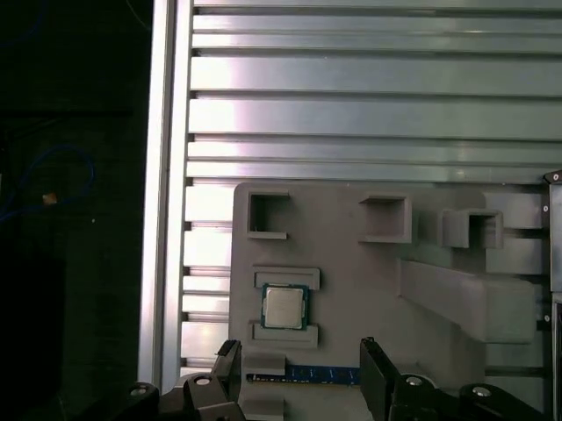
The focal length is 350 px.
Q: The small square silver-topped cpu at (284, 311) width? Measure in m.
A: Roughly 0.034 m.
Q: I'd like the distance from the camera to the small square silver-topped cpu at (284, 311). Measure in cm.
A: Roughly 28.3 cm.
